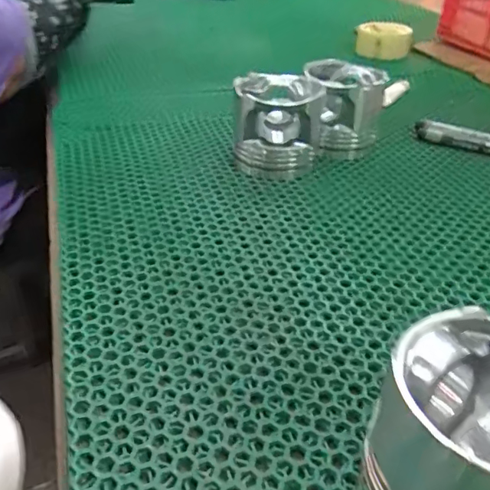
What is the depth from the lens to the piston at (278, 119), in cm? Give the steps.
Edges: (278, 74), (278, 179)
Actual span across the view: about 11.7 cm
Apparent span = 179 - 74 = 105 px
Focal length: about 500 px
Depth = focal length * actual span / apparent span = 500 * 11.7 / 105 = 55.7 cm
